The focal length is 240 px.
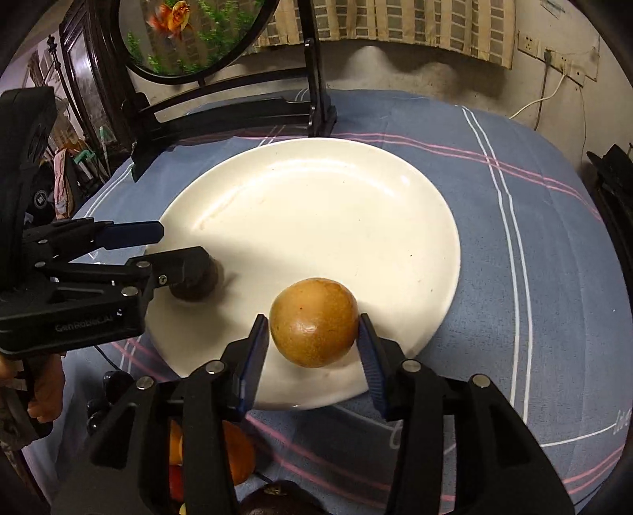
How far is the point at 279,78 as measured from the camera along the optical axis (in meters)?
0.24

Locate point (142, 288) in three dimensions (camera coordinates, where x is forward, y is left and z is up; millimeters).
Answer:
(87, 76, -13)

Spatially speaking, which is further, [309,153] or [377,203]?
[309,153]

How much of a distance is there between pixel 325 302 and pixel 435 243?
0.320ft

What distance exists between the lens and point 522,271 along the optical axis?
5.65 inches

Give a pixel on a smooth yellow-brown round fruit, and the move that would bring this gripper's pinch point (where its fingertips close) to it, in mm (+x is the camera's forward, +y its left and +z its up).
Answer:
[314,323], offset (-23, 1, 8)

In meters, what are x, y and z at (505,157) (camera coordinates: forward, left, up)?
(0.218, -0.244, 0.129)

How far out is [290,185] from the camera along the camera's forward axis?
0.773ft

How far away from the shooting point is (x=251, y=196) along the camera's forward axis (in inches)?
9.29

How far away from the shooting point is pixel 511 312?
0.13 meters

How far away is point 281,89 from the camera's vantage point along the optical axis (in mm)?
822

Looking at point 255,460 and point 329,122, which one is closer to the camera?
point 255,460

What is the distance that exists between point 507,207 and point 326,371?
0.723ft

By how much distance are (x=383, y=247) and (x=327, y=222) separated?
5.2 cm

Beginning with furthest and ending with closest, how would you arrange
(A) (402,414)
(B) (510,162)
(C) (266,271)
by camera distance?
(B) (510,162) > (C) (266,271) > (A) (402,414)

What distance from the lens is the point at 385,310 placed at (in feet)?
0.49

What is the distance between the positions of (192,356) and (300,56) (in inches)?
39.27

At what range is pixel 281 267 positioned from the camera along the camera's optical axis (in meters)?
0.18
